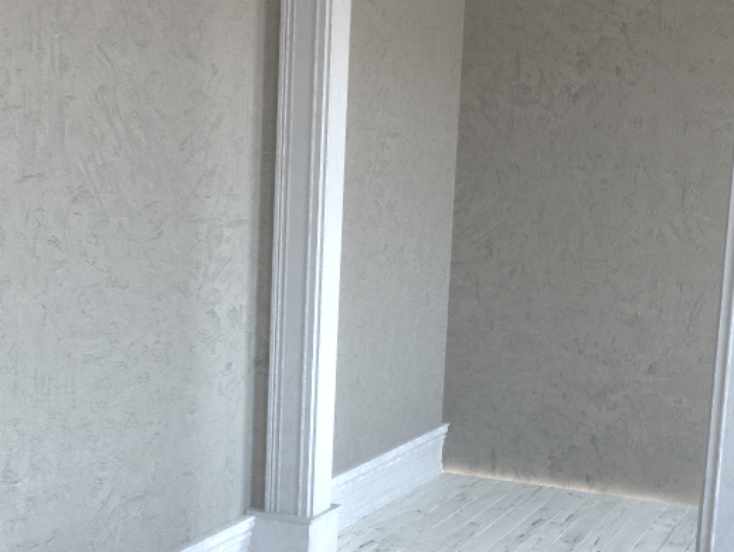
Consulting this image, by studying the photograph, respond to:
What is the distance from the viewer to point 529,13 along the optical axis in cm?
703

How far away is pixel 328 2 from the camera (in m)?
4.93

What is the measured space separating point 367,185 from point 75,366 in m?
2.40

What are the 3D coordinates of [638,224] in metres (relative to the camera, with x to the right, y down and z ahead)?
(1.47, -0.27, 6.85)

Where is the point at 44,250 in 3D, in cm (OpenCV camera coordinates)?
(-98, -8, 383)

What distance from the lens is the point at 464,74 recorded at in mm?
7193

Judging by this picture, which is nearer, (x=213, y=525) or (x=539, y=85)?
(x=213, y=525)

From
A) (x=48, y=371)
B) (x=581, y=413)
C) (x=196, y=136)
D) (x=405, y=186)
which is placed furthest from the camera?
(x=581, y=413)

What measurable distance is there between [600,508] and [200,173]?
3.16 meters

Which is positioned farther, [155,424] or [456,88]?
[456,88]

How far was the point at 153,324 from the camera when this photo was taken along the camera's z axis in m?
4.42

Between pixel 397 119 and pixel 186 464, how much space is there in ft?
7.91

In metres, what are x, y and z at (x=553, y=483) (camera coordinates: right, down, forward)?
(1.06, 1.18, 7.11)

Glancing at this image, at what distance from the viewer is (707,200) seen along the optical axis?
670 centimetres

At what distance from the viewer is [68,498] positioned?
13.2 feet

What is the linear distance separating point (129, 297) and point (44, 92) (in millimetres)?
797

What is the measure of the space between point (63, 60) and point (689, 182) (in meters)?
3.90

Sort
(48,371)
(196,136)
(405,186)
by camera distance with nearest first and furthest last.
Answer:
(48,371), (196,136), (405,186)

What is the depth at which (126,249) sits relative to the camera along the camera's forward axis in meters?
4.24

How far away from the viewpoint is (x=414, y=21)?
6.50 metres

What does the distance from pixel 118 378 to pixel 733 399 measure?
213 centimetres

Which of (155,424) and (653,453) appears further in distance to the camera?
(653,453)

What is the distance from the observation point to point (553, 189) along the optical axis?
7.03 meters
